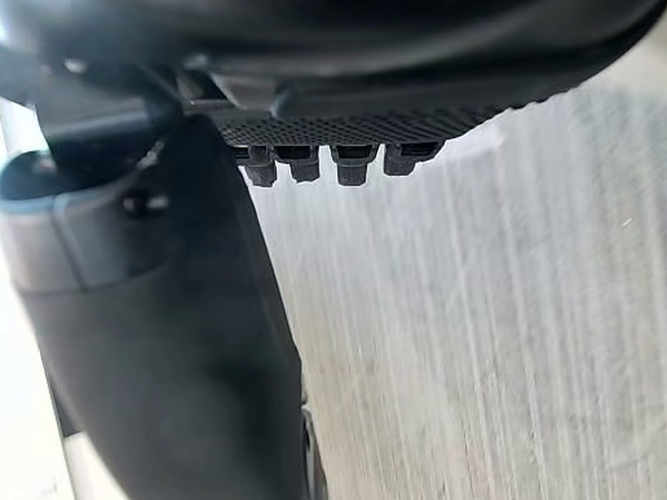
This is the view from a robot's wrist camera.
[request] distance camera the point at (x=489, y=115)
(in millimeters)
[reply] 79
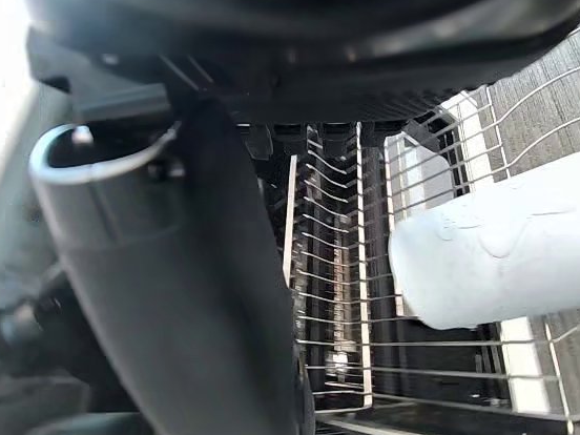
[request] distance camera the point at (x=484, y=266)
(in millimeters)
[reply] 142
